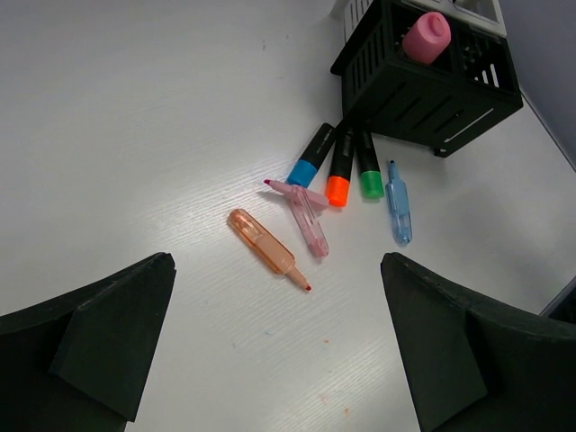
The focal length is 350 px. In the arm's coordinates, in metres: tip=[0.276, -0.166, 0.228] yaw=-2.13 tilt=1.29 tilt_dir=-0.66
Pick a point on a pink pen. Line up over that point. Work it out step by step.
Pink pen: pixel (301, 207)
Going straight down, the gripper lands at: (211, 318)
Gap right in the picture ≈ 0.090 m
Gap up in the picture ≈ 0.124 m
Picture right, in the arm's axes = (cos(yaw), sin(yaw)) = (cos(-2.13), sin(-2.13)) = (-0.531, -0.848)
Picture up, in the arm's axes = (-sin(yaw), cos(yaw)) = (0.848, -0.531)
Move = gap right × picture right + gap up × picture up = 0.090 × (-0.531, -0.848) + 0.124 × (0.848, -0.531) = (0.057, -0.142) m
Goal = tip + move = (0.276, -0.166) + (0.057, -0.142) = (0.333, -0.308) m
Length of the move = √(0.057² + (-0.142)²) = 0.153 m
Lined up before the move (within 0.02 m)? 0.153 ≥ 0.02, so no
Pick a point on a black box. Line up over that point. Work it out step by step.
Black box: pixel (438, 105)
Going straight down, the gripper lands at: (211, 318)
Gap right in the picture ≈ 0.232 m
Gap up in the picture ≈ 0.238 m
Picture right, in the arm's axes = (cos(yaw), sin(yaw)) = (cos(-2.13), sin(-2.13)) = (-0.531, -0.848)
Picture up, in the arm's axes = (-sin(yaw), cos(yaw)) = (0.848, -0.531)
Move = gap right × picture right + gap up × picture up = 0.232 × (-0.531, -0.848) + 0.238 × (0.848, -0.531) = (0.079, -0.323) m
Goal = tip + move = (0.276, -0.166) + (0.079, -0.323) = (0.355, -0.489) m
Length of the move = √(0.079² + (-0.323)²) = 0.333 m
Lined up before the move (within 0.02 m)? 0.333 ≥ 0.02, so no
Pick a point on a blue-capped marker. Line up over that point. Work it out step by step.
Blue-capped marker: pixel (397, 193)
Going straight down, the gripper lands at: (211, 318)
Gap right in the picture ≈ 0.225 m
Gap up in the picture ≈ 0.164 m
Picture right, in the arm's axes = (cos(yaw), sin(yaw)) = (cos(-2.13), sin(-2.13)) = (-0.531, -0.848)
Picture up, in the arm's axes = (-sin(yaw), cos(yaw)) = (0.848, -0.531)
Move = gap right × picture right + gap up × picture up = 0.225 × (-0.531, -0.848) + 0.164 × (0.848, -0.531) = (0.020, -0.278) m
Goal = tip + move = (0.276, -0.166) + (0.020, -0.278) = (0.296, -0.444) m
Length of the move = √(0.020² + (-0.278)²) = 0.279 m
Lined up before the move (within 0.02 m)? 0.279 ≥ 0.02, so no
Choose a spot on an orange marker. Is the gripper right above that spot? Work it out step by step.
Orange marker: pixel (340, 168)
Going straight down, the gripper lands at: (211, 318)
Gap right in the picture ≈ 0.140 m
Gap up in the picture ≈ 0.181 m
Picture right, in the arm's axes = (cos(yaw), sin(yaw)) = (cos(-2.13), sin(-2.13)) = (-0.531, -0.848)
Picture up, in the arm's axes = (-sin(yaw), cos(yaw)) = (0.848, -0.531)
Move = gap right × picture right + gap up × picture up = 0.140 × (-0.531, -0.848) + 0.181 × (0.848, -0.531) = (0.079, -0.215) m
Goal = tip + move = (0.276, -0.166) + (0.079, -0.215) = (0.355, -0.381) m
Length of the move = √(0.079² + (-0.215)²) = 0.229 m
Lined up (within 0.02 m)? 0.229 ≥ 0.02, so no
